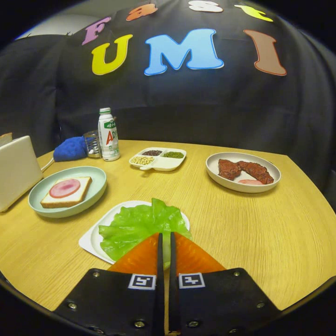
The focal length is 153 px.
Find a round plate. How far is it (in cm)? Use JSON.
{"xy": [238, 188], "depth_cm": 30.4}
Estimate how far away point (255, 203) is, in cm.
27.6
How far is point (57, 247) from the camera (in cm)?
16.4
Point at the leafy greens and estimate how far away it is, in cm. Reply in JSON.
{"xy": [140, 226], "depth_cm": 17.1}
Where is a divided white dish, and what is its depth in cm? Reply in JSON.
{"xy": [169, 163], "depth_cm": 45.6}
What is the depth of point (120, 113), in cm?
70.6
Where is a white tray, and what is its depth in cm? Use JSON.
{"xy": [89, 240], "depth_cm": 18.0}
